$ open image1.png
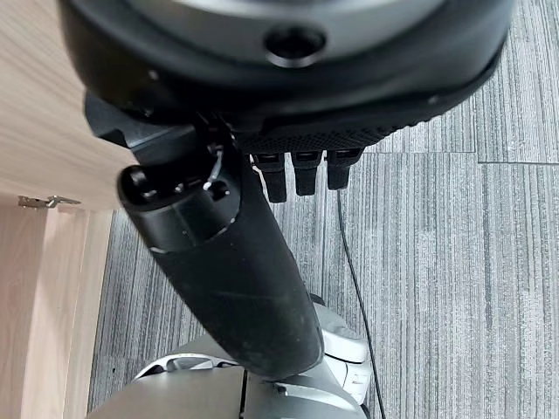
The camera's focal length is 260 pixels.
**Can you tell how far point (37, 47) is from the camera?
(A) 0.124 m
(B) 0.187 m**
A

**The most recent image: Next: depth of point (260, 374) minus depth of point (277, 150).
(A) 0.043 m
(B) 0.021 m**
A

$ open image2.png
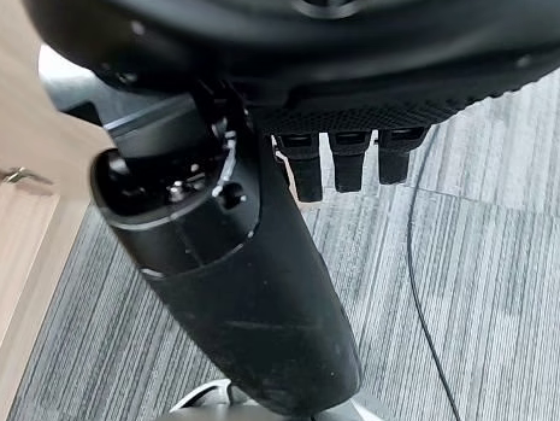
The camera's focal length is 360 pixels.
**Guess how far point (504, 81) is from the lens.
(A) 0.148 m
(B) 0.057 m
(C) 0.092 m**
B

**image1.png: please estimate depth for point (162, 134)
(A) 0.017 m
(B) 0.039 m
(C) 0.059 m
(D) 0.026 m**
C

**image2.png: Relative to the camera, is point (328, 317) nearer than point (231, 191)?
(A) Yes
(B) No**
B

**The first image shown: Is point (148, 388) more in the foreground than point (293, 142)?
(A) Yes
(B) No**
B

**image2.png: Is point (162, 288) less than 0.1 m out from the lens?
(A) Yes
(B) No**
A

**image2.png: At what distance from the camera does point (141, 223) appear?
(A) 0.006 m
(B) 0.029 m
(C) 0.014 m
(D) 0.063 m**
D

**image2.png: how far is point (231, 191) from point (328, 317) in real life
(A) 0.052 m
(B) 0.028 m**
A

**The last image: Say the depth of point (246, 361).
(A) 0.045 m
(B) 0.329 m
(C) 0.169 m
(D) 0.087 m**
D

